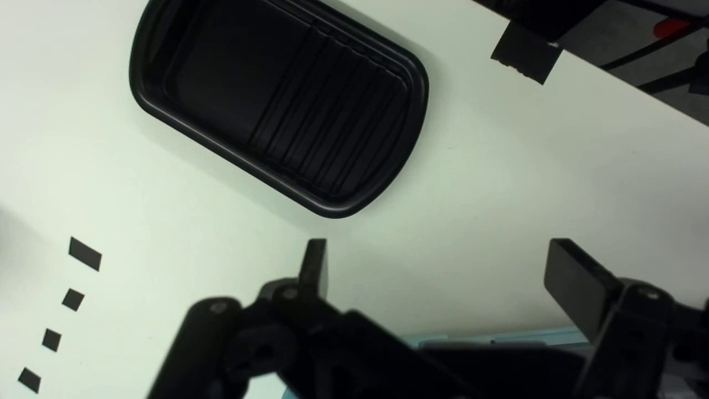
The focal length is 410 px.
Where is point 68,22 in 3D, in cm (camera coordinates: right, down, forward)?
(-27.0, -16.7, 38.2)

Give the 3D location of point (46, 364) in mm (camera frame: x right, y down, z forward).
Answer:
(-317, 168, 417)

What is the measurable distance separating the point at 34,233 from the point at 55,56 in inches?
6.86

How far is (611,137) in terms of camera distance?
1.096ft

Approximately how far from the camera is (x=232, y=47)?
1.201 feet

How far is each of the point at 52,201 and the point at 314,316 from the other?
0.413 m

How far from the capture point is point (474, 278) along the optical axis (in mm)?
356

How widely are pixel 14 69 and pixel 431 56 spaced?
396 millimetres

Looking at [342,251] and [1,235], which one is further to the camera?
[1,235]

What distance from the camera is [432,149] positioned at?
35.2cm

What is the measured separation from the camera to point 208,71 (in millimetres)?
370

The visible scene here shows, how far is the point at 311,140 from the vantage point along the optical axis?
363mm

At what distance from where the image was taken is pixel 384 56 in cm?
33.4

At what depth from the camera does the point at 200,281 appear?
388mm

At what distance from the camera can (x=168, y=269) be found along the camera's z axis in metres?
0.390

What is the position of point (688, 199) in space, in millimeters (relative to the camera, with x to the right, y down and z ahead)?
(270, -1, 330)

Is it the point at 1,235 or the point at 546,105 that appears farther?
the point at 1,235

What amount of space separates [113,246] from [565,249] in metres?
0.400

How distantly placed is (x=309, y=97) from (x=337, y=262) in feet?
0.493

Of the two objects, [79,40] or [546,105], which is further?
[79,40]

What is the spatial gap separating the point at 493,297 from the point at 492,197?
0.088 m
